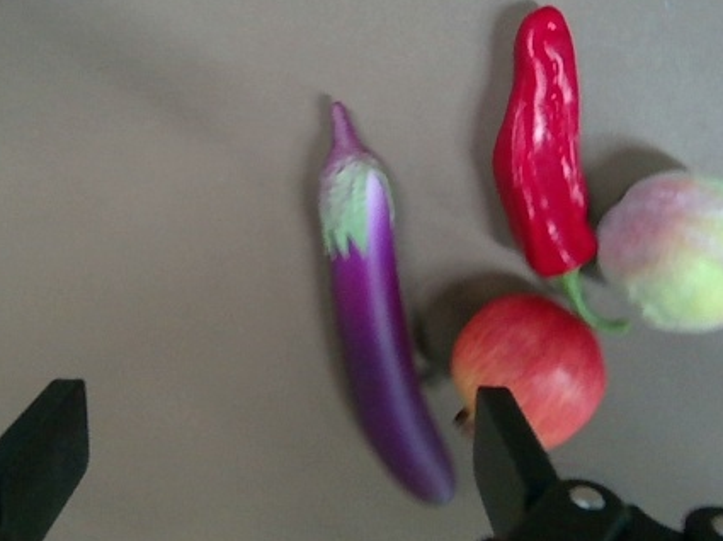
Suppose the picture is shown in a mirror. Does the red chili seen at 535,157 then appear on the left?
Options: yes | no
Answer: yes
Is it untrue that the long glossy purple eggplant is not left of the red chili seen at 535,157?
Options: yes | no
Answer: yes
